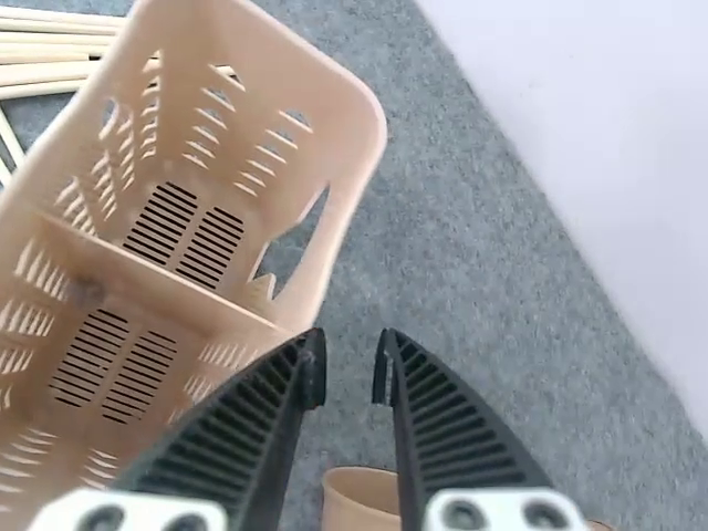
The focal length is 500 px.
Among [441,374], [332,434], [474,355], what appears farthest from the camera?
[474,355]

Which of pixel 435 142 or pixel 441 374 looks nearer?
pixel 441 374

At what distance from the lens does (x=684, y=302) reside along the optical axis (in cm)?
34.9

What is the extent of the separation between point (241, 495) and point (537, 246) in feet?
1.079

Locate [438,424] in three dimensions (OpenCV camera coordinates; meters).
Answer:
(0.014, 0.031, 0.097)

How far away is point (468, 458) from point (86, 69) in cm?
27.8

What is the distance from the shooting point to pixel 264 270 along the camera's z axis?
287 mm

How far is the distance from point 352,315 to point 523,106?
0.640 ft

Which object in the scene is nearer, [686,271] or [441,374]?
[441,374]

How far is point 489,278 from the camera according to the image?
1.145ft

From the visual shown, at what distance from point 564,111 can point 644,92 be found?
54 mm

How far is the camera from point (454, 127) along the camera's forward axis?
0.358 m

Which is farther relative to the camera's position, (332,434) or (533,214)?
(533,214)

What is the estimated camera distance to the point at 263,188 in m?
0.236

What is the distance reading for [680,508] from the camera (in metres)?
0.379

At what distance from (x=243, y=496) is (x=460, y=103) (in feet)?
1.101

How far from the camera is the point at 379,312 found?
311 mm

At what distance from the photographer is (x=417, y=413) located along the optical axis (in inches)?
3.93

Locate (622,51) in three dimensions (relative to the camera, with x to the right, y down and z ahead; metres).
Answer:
(0.146, -0.122, 0.283)

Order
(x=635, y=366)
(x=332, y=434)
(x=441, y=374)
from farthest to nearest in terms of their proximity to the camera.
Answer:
(x=635, y=366), (x=332, y=434), (x=441, y=374)

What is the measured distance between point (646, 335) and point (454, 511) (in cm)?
37.3

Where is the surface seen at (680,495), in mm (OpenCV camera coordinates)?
(243, 176, 382)

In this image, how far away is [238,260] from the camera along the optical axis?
0.880 ft
